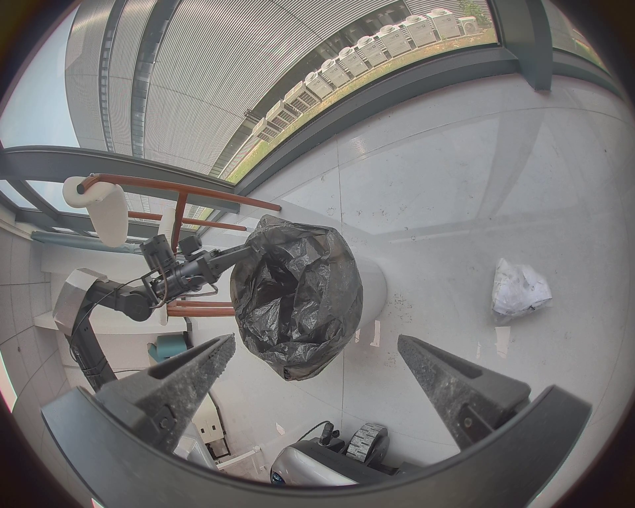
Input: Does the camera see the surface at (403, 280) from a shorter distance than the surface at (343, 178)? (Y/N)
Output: Y.
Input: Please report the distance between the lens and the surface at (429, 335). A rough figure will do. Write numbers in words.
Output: Thirty centimetres.
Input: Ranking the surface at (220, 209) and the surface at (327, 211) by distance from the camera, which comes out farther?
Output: The surface at (220, 209).
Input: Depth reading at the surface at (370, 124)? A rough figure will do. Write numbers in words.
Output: Forty-three centimetres.
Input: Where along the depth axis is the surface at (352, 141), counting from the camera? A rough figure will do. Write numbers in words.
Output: Forty-seven centimetres.
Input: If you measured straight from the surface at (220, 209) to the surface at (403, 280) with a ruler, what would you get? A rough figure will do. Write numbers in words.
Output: One hundred five centimetres.
